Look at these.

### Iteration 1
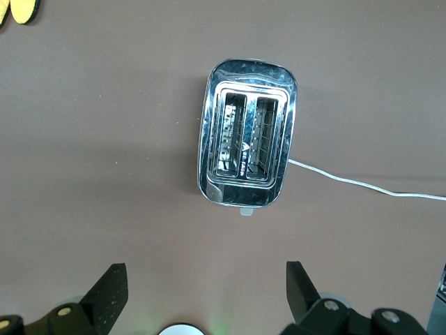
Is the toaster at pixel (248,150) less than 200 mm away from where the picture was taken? no

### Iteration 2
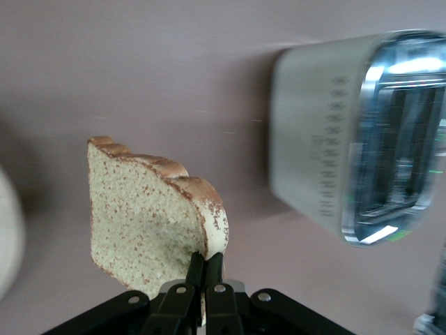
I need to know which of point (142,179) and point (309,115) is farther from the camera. point (309,115)
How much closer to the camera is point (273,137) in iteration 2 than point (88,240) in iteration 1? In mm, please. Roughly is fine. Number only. 262
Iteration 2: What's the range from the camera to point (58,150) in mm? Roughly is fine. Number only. 321
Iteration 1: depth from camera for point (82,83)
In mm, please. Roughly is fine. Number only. 596
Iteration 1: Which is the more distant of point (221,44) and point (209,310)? point (209,310)
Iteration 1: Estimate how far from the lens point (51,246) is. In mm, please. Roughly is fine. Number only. 664
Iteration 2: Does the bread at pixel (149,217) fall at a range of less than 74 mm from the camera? no
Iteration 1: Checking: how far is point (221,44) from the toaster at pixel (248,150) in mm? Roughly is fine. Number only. 281
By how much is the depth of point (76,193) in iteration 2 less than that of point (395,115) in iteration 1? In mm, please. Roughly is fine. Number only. 292
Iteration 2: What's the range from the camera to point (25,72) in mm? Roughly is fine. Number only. 287
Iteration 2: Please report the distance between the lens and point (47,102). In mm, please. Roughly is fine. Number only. 303
